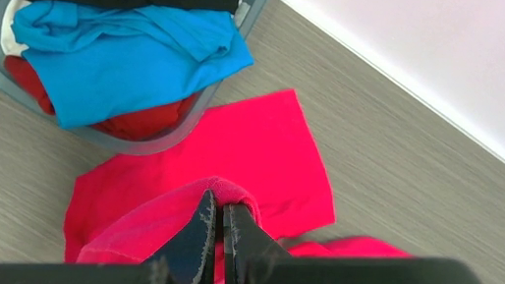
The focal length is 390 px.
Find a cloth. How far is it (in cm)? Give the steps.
Pixel: (129, 61)
Endpoints: (35, 70), (232, 18)
Apparent size = sqrt((232 - 35)^2 + (70 - 18)^2) = 204 px
True size: about 22.1 cm
Depth = focal length * true size / apparent size = 390 * 22.1 / 204 = 42.2 cm
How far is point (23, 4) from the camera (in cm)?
38.5
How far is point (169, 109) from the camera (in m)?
0.42
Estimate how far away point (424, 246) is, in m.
0.56
